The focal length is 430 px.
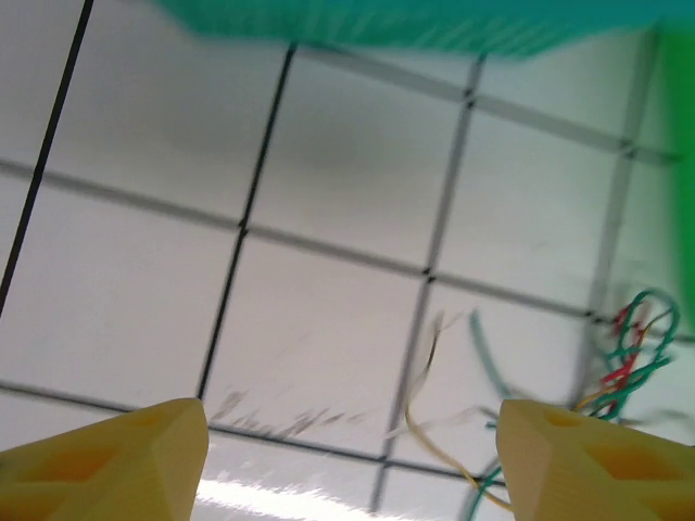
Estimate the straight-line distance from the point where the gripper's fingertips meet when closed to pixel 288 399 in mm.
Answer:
132

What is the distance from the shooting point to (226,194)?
0.21 metres

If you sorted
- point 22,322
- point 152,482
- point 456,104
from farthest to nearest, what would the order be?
point 456,104
point 22,322
point 152,482

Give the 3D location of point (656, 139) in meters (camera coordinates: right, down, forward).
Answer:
(0.183, -0.073, 0.250)

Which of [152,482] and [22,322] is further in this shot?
[22,322]

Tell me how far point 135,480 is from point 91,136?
0.634 feet

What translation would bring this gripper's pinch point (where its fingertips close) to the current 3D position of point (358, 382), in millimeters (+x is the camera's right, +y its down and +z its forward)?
(6, 28, 128)

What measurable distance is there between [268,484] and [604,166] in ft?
0.83

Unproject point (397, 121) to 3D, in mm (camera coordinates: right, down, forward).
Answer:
(28, -76, 229)

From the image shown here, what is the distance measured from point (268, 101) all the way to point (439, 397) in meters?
0.18

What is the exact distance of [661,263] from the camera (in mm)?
248

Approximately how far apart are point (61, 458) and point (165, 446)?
16mm

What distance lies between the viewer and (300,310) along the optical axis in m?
0.22

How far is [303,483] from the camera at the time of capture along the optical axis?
8.54 inches

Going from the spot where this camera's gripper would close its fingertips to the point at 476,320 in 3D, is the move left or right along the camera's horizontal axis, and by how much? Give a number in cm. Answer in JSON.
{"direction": "right", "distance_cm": 6.9}

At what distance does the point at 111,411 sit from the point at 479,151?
0.757 ft

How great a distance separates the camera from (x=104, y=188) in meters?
0.21

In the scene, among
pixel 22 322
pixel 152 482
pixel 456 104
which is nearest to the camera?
pixel 152 482

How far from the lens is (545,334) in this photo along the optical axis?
237 mm

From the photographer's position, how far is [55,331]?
0.665 ft

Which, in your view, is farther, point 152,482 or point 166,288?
point 166,288

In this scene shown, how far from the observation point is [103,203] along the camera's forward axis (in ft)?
0.68

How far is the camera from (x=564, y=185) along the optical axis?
241mm

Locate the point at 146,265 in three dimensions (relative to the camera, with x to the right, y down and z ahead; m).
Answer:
(-0.098, 0.001, 0.209)

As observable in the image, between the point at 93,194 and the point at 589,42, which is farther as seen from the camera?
the point at 589,42

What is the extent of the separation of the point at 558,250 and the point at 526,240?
0.02 meters

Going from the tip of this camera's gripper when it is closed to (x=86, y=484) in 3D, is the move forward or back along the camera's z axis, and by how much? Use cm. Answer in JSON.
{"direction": "back", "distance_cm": 3.3}
